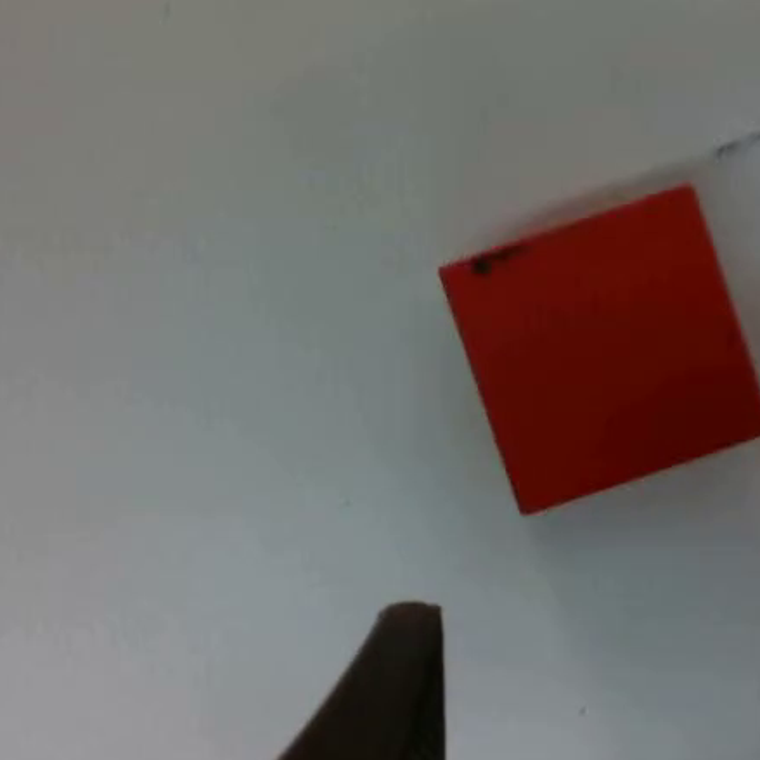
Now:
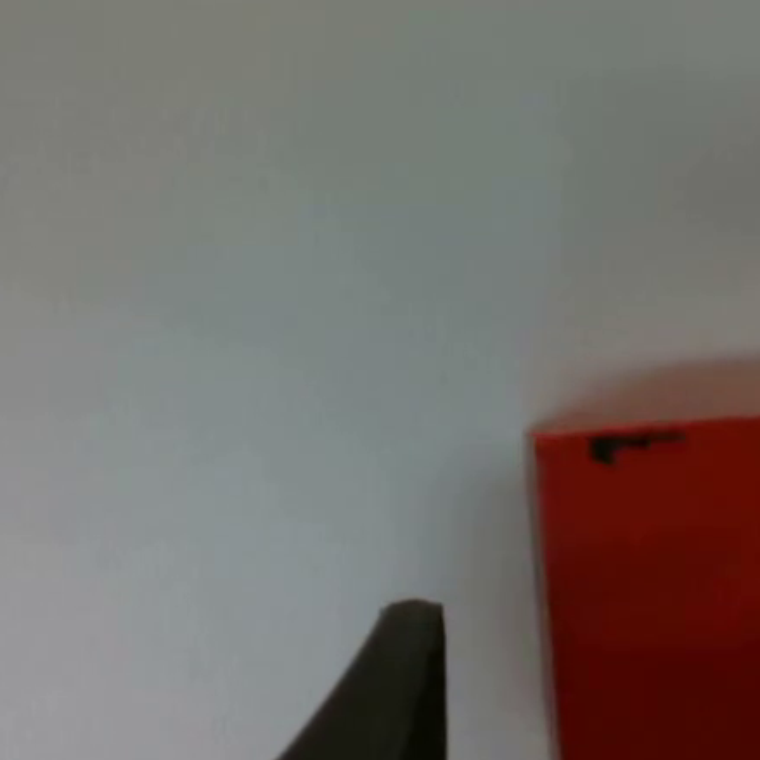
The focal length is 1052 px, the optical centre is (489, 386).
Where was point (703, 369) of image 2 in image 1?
[559, 212]
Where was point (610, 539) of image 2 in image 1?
[498, 320]
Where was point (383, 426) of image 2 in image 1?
[350, 306]
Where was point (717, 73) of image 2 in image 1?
[518, 2]
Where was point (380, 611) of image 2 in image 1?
[381, 431]
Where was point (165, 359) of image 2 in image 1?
[190, 296]
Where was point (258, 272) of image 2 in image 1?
[237, 221]
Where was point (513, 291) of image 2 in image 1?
[415, 191]
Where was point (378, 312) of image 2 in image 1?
[326, 228]
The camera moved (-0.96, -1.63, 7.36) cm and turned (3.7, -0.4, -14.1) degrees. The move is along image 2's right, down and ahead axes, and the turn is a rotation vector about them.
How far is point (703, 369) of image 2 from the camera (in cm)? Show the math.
Match in image 1: (559, 212)
Lens distortion: small
Without the rotation = (559, 212) rotated by (-3.7, 0.4, 14.1) degrees = (597, 303)
Shift in x = 597 - 703 = -106 px
Pixels from centre = 597 - 489 = 108 px
Depth = (focal length * move right - pixels from centre * move ahead) / shift = (1052 * (-0.96) - 108 * 7.36) / (-106) = (-1009.92 - 794.88) / (-106) = -1804.8 / (-106) = 17.0 cm
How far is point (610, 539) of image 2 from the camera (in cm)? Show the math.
Match in image 1: (498, 320)
Lens distortion: small
Without the rotation = (498, 320) rotated by (-3.7, 0.4, 14.1) degrees = (513, 392)
Shift in y = 392 - 539 = -147 px
Pixels from centre = 392 - 386 = 6 px
Depth = (focal length * move down - pixels from centre * move ahead) / shift = (1052 * (-1.63) - 6 * 7.36) / (-147) = (-1714.76 - 44.16) / (-147) = -1758.92 / (-147) = 12.0 cm
